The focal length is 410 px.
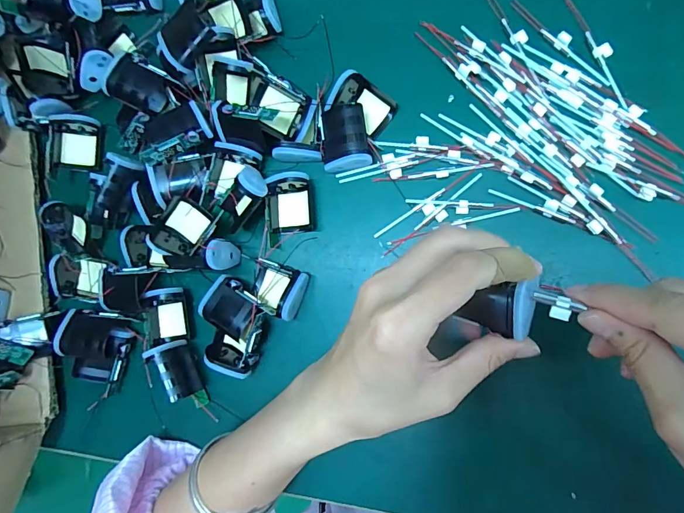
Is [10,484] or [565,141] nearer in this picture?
[565,141]

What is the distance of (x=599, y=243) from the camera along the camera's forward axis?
255 mm

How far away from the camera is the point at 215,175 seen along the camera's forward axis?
0.323 m

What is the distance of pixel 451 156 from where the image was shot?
0.284 meters

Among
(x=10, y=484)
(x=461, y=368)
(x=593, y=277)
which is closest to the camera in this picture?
(x=461, y=368)

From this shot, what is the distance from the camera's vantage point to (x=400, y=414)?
187mm

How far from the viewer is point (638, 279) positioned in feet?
0.818

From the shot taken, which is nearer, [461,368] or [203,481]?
[461,368]

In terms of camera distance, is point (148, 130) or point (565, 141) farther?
point (148, 130)

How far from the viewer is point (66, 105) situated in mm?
365

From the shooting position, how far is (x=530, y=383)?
0.887ft

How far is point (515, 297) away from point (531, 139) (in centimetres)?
14.5

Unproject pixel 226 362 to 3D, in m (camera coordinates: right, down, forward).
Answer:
(-0.084, 0.079, 0.312)

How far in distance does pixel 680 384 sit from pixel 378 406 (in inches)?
4.78

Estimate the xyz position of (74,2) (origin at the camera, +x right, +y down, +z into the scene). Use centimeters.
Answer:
(-21.0, -20.2, 34.9)

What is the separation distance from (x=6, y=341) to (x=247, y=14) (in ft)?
1.007

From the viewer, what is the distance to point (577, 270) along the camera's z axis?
25.9cm

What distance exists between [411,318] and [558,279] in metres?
0.153

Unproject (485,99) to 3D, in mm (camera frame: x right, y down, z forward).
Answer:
(102, -111, 283)

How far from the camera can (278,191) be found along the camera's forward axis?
1.029 feet

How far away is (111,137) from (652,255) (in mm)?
431

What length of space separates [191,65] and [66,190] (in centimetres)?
15.8

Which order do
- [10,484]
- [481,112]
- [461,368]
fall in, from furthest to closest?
[10,484] → [481,112] → [461,368]
